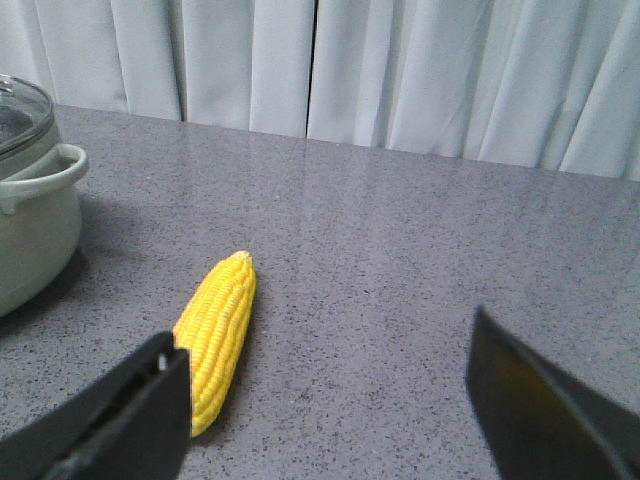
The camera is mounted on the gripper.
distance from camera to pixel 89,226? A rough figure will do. Around 20 in
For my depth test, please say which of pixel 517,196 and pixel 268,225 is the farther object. Pixel 517,196
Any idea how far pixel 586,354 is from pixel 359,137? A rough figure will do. Around 18 in
